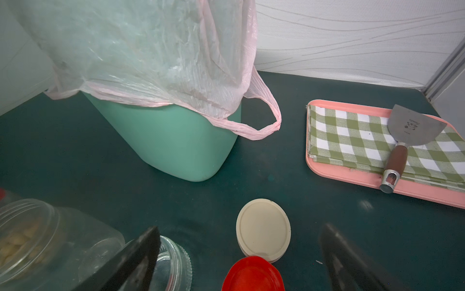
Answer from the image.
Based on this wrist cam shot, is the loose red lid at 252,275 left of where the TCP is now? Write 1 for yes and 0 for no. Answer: 0
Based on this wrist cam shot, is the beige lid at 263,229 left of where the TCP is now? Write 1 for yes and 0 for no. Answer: 0
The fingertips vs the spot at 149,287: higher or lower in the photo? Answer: In the photo, the fingertips appear higher than the spot at 149,287.
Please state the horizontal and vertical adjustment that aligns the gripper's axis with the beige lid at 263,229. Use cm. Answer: To line the gripper up with the beige lid at 263,229 in its own frame, it should move 3.6 cm right and 12.7 cm down.
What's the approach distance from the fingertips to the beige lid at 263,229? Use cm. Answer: About 9.9 cm, forward only.
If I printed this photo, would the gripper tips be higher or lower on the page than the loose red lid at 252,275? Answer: The gripper tips are higher in the photo.
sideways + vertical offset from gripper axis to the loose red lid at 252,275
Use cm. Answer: The gripper should go 1.7 cm right and 14.2 cm down.
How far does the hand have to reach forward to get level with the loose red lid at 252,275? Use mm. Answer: Around 51 mm forward.
